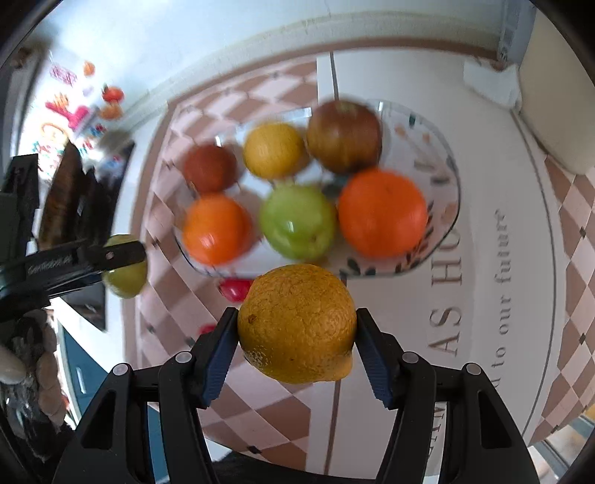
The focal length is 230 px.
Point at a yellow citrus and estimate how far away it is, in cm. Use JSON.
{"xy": [296, 323], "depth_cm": 8.5}
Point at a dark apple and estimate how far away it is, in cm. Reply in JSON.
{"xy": [343, 136], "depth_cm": 14.0}
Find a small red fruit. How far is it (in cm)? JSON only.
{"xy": [233, 289], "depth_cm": 18.9}
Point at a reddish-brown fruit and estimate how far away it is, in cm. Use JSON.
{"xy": [210, 168], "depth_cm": 19.0}
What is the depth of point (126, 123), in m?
0.369
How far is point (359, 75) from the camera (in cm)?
21.2
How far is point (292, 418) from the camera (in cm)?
17.6
